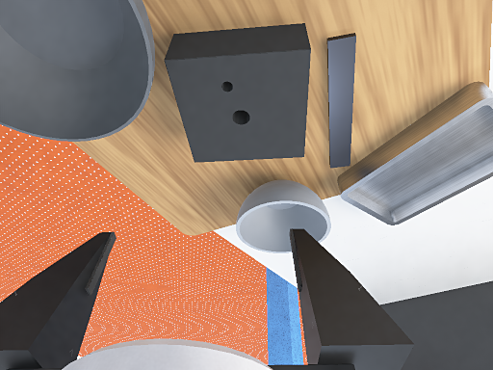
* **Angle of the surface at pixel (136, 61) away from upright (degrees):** 41
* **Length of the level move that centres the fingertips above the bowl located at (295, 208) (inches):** 7.4
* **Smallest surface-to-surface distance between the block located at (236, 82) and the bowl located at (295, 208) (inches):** 1.9
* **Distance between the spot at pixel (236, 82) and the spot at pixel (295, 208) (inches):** 8.5
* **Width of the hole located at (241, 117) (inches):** 0.6
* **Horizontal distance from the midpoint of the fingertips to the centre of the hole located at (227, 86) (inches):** 0.2
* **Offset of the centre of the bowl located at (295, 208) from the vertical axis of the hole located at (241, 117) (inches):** 6.1
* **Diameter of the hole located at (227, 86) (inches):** 0.3
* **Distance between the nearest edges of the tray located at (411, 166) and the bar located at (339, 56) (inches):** 0.3
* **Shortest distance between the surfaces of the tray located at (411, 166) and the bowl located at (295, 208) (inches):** 0.8
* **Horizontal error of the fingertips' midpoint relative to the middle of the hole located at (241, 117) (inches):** 1.3
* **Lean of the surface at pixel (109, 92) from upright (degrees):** 39
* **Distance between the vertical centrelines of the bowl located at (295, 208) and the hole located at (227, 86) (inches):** 7.3
